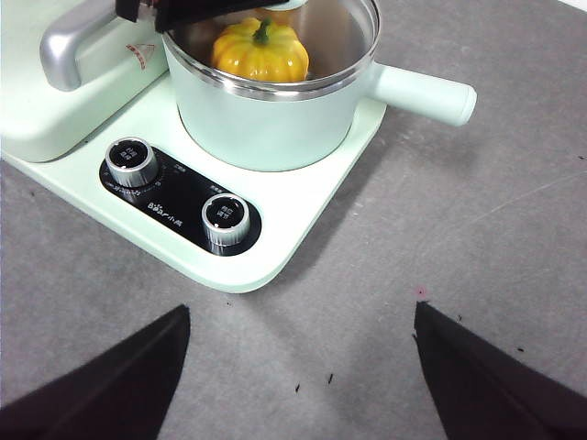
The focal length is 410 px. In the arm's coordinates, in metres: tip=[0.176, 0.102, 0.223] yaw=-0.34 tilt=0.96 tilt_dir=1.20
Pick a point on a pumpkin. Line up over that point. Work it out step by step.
Pumpkin: pixel (261, 51)
Spot straight below the gripper: (284, 421)
Offset right in the picture ≈ -0.030 m
Offset up in the picture ≈ 0.250 m
Picture right, in the arm's axes = (cos(yaw), sin(yaw)) = (cos(-0.34), sin(-0.34)) = (0.943, -0.333)
Picture up, in the arm's axes = (-sin(yaw), cos(yaw)) = (0.333, 0.943)
Move = offset right × picture right + offset up × picture up = -0.030 × (0.943, -0.333) + 0.250 × (0.333, 0.943) = (0.055, 0.246) m
New position = tip + move = (0.176, 0.102) + (0.055, 0.246) = (0.231, 0.348) m
Distance to move = √(0.055² + 0.246²) = 0.252 m
Lined up before moving (within 0.02 m)? 0.252 ≥ 0.02, so no
